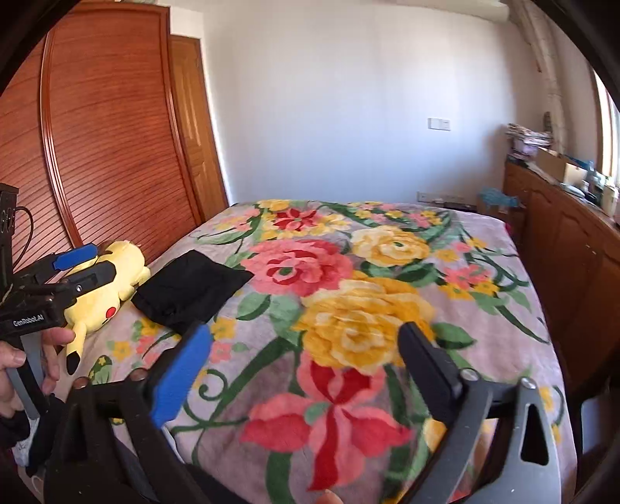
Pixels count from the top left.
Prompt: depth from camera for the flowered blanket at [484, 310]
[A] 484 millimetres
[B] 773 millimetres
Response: A

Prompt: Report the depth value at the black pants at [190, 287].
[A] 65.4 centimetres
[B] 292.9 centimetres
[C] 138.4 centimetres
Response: A

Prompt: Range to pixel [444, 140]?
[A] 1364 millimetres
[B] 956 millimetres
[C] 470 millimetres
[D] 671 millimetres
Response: A

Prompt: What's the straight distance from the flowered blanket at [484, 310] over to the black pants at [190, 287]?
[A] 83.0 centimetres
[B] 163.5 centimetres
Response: A

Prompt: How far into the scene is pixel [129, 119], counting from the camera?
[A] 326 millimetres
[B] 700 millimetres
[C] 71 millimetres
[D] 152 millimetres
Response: B

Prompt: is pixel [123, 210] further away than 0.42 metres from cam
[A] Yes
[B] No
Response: A

